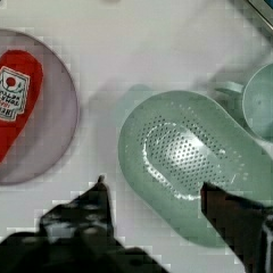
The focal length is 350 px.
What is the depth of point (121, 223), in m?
0.57
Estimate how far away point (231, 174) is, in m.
0.55
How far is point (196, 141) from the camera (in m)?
0.55
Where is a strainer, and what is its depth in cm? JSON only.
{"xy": [192, 158], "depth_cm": 55.3}
